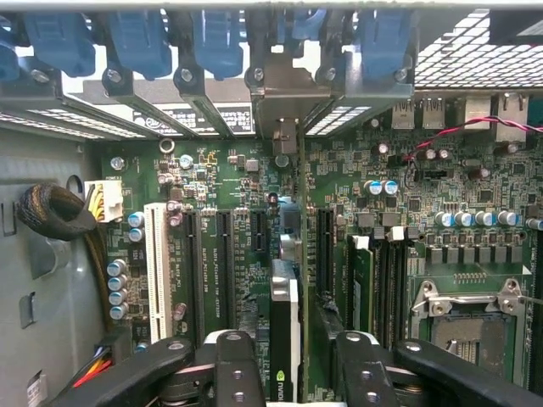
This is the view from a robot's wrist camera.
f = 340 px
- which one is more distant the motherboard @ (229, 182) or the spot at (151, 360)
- the motherboard @ (229, 182)
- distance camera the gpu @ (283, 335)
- ~13.8 centimetres
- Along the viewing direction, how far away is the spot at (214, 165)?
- ~20.5 centimetres
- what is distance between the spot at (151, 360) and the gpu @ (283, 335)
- ~6.1 centimetres
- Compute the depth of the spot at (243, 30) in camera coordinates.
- ~8.8 centimetres
